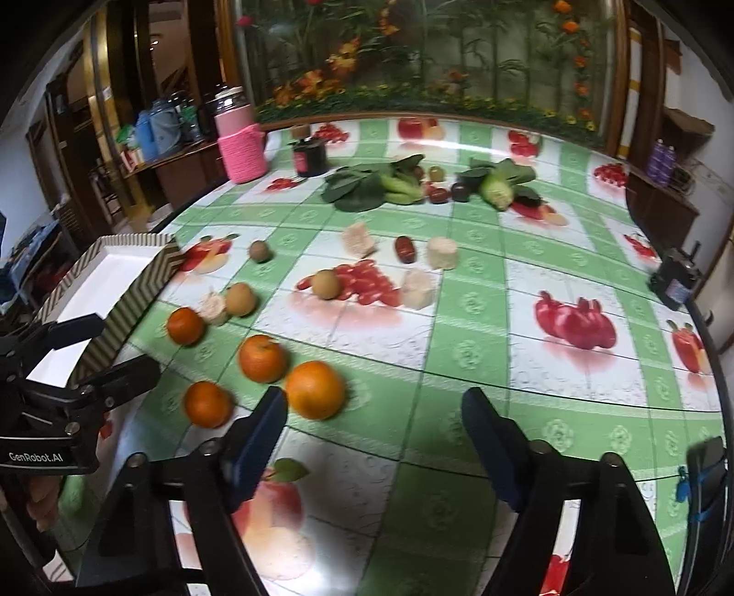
The estimated depth of the spot at pixel column 309, row 274 from the camera is 24.6 cm.
Looking through the camera, the spot at pixel column 433, row 462 is about 13.7 cm away.
Relative to the camera, the spot at pixel column 552, row 263 is deeper than the spot at pixel column 554, row 420 by 10.0 cm.
The estimated depth of the spot at pixel column 264, row 433 from the camera is 8.5 cm.
Between the spot at pixel column 433, row 462 and the spot at pixel column 309, row 274, the distance is 18.4 cm.
The estimated depth of the spot at pixel column 543, row 184 from the camera is 38.5 cm.
The distance from the camera to the spot at pixel column 270, row 361 is 16.4 cm.
Measured in 3D, the distance from the spot at pixel column 270, row 361 to the spot at pixel column 264, row 433 is 8.4 cm.
